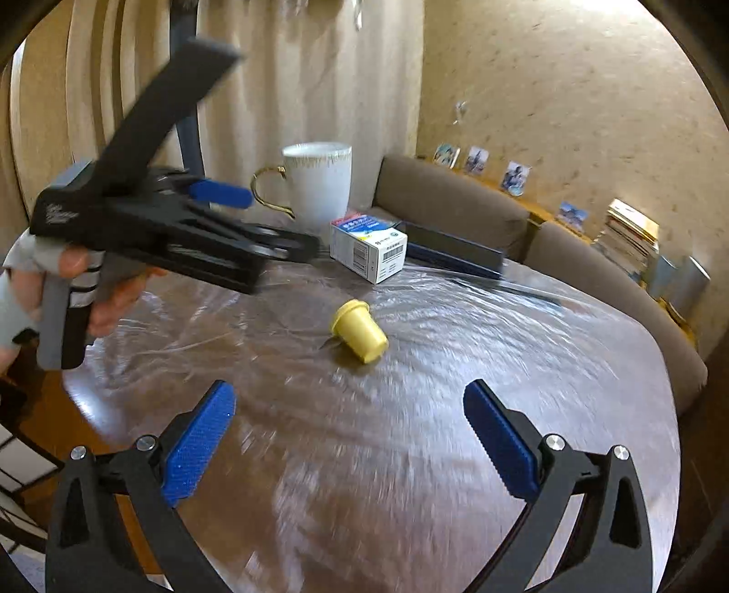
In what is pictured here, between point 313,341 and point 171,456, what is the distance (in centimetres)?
19.5

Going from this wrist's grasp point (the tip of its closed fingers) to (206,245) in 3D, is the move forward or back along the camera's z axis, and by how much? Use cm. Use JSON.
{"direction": "back", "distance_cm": 2.5}

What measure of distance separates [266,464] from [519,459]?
0.166 metres

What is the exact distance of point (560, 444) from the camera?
2.40 inches

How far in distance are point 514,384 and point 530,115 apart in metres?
1.404

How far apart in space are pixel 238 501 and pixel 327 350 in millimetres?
150

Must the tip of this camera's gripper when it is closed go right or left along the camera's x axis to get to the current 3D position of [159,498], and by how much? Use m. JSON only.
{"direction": "left", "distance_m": 0.048}

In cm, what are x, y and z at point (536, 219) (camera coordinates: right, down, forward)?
(80.6, -38.2, 98.8)

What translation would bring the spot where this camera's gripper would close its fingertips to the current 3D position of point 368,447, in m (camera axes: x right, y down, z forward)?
(0.010, 0.064, 0.054)

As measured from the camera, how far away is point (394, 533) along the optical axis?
0.443ft

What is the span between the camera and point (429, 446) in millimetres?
182

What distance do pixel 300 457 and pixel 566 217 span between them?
1.360 m

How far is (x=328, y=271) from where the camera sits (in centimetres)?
33.6

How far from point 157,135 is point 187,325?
0.751ft

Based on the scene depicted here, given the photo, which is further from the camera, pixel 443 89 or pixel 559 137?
pixel 443 89

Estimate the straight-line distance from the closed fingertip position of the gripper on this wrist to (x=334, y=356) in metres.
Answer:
0.115

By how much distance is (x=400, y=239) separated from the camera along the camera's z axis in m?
0.309

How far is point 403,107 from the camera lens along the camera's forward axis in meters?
1.387

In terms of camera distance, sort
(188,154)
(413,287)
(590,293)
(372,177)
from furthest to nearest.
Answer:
(372,177), (188,154), (590,293), (413,287)

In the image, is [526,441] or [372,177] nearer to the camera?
[526,441]

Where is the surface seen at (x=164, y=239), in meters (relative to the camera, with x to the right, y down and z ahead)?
(-0.077, -0.028, 0.093)

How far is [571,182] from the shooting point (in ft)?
2.925

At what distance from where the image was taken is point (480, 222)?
1.105 metres

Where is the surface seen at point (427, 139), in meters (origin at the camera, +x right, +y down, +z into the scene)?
(0.485, -1.087, 1.538)

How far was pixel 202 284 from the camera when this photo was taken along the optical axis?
315mm

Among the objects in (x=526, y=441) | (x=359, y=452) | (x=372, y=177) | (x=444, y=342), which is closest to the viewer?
(x=526, y=441)
